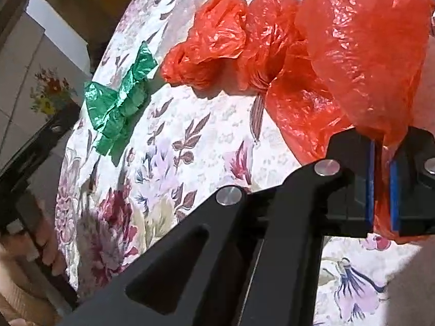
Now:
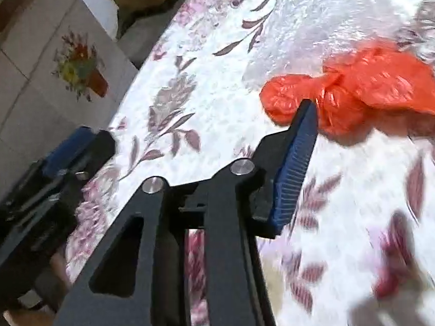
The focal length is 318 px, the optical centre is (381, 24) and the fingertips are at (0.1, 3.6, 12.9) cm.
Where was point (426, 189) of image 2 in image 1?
[264, 115]
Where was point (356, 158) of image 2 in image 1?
[220, 98]
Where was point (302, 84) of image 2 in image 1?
[182, 48]
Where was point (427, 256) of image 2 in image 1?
[262, 173]
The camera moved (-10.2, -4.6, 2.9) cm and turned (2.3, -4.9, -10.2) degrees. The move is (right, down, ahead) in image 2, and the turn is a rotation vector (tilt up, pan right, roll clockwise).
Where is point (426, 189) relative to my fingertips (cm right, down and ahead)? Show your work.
Match in image 1: (264, 115)
Lens distortion: too large to triangulate
Depth by eye ≈ 17.6 cm
Right of the camera ≈ 2.8 cm
Down from the camera ≈ 10.2 cm
From the fingertips = (right, down, depth) - fingertips = (2.8, 10.2, 17.6) - (0.1, 3.6, 12.9) = (2.7, 6.6, 4.7) cm
Between the fingers? no
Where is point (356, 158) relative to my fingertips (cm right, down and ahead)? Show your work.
Match in image 1: (220, 98)
Lens distortion: too large to triangulate
Depth by eye ≈ 20.4 cm
Right of the camera ≈ -1.7 cm
Down from the camera ≈ 9.2 cm
From the fingertips = (right, down, depth) - fingertips = (-1.7, 9.2, 20.4) - (0.1, 3.6, 12.9) = (-1.8, 5.6, 7.5) cm
Between the fingers? no
